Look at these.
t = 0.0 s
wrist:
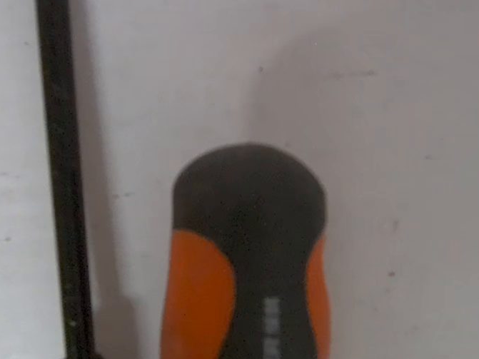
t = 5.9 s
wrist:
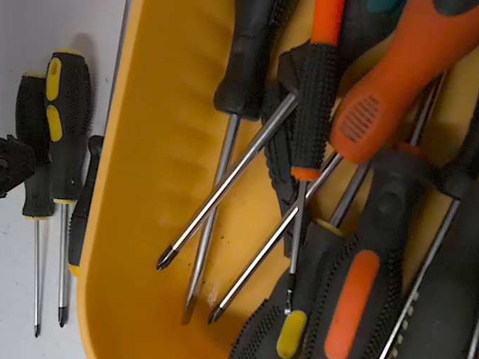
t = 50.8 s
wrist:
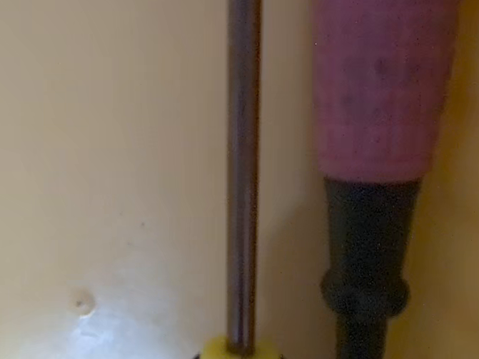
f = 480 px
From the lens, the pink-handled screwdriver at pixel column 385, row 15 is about 3in away.
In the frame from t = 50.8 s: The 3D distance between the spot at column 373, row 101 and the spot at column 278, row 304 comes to 2in.
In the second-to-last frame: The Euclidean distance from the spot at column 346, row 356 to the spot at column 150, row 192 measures 4in.
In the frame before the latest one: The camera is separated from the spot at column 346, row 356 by 7in.
